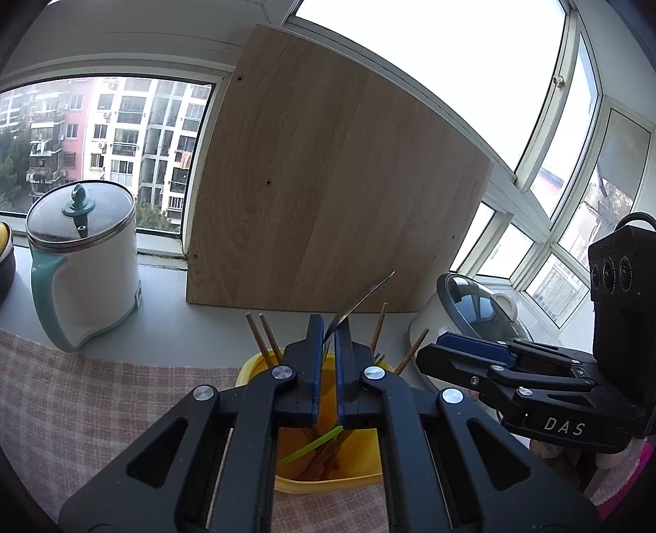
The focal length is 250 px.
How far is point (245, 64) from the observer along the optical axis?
22.5cm

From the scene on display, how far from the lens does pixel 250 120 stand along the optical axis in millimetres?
266

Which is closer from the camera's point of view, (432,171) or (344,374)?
(344,374)

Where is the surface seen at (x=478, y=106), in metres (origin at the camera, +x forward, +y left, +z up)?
(0.488, -0.394, 0.402)

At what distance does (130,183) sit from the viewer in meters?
0.331

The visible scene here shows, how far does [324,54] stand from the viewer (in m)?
0.250

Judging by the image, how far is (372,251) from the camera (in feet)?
1.445

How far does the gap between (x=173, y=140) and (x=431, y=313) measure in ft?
1.735

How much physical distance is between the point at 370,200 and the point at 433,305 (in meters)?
0.208

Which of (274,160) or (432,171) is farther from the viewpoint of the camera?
(432,171)

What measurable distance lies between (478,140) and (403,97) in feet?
1.166

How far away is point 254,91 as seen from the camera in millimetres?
248

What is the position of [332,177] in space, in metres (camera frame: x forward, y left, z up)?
(0.346, -0.005, 0.116)

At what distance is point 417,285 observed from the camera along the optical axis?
0.540 meters

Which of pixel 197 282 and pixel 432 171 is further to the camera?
pixel 432 171

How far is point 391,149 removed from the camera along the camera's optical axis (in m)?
0.358

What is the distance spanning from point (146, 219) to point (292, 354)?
450 millimetres
